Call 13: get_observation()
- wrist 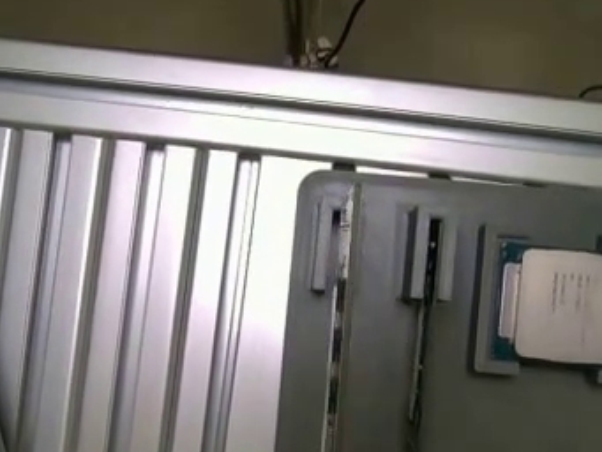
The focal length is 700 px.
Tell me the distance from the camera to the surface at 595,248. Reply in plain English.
It's about 279 millimetres away.
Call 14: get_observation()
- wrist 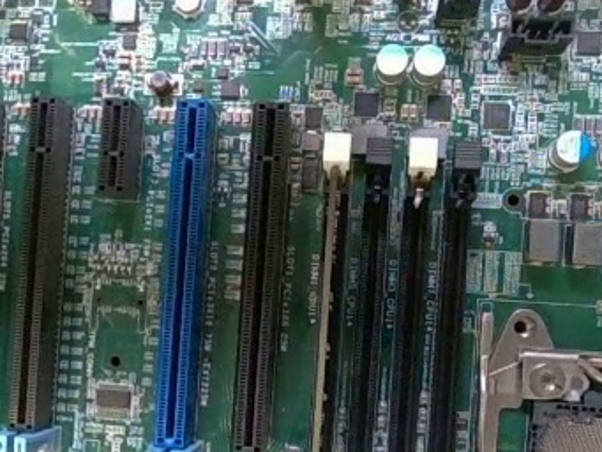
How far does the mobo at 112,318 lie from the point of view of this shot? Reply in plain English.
It's 188 millimetres away.
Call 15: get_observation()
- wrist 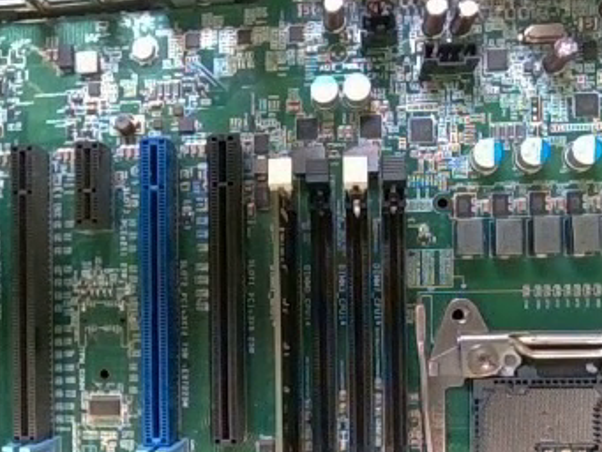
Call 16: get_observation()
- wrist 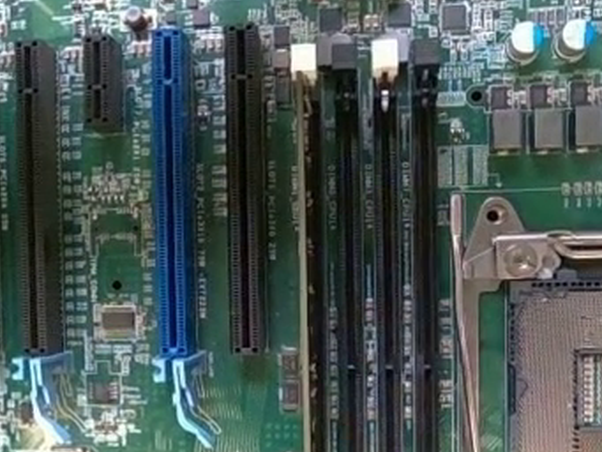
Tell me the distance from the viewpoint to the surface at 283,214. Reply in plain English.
Depth: 197 millimetres.
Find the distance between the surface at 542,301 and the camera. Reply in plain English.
It's 186 millimetres away.
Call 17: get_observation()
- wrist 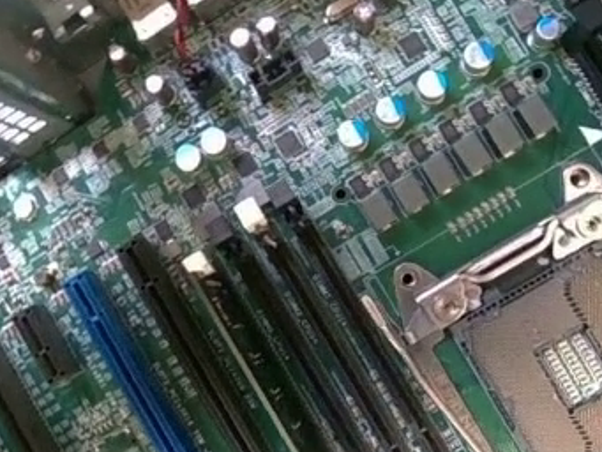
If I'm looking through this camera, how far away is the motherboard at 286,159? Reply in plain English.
It's about 216 millimetres away.
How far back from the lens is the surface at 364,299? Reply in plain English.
About 209 millimetres.
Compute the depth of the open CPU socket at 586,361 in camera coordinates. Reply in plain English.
202 millimetres, roughly.
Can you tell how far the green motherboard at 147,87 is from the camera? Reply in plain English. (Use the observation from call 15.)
Around 218 millimetres.
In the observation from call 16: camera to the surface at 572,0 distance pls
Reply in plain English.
It's roughly 195 millimetres from the lens.
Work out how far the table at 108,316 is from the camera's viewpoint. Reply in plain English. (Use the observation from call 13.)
Depth: 279 millimetres.
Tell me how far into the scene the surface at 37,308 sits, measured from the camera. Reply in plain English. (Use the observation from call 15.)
Around 208 millimetres.
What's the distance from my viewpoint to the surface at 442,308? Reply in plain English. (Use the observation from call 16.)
I'd estimate 189 millimetres.
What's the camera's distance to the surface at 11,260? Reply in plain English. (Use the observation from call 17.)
223 millimetres, roughly.
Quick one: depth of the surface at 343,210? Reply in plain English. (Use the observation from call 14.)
It's about 182 millimetres away.
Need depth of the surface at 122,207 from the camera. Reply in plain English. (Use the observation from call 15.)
Approximately 214 millimetres.
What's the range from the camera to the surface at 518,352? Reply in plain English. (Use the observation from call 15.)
Approximately 195 millimetres.
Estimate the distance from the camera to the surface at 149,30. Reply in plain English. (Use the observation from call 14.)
About 197 millimetres from the camera.
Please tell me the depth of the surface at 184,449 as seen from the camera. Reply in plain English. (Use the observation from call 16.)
Somewhere near 195 millimetres.
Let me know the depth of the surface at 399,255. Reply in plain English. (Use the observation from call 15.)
That's 200 millimetres.
